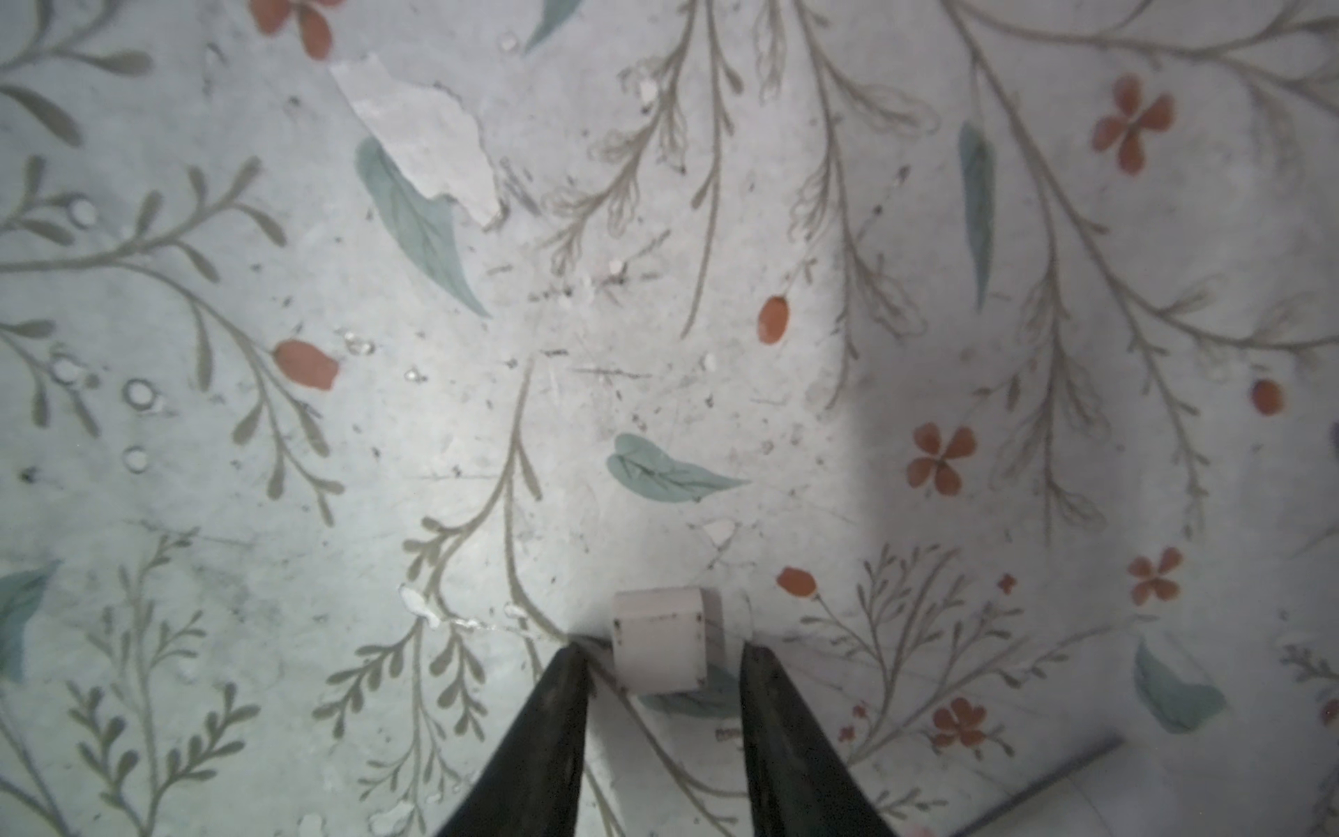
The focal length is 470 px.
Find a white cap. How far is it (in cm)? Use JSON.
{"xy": [656, 637], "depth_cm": 9.1}
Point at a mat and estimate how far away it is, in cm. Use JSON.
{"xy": [651, 326], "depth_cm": 8.5}
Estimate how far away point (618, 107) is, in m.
0.078
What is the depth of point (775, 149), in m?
0.080
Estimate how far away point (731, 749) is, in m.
0.102
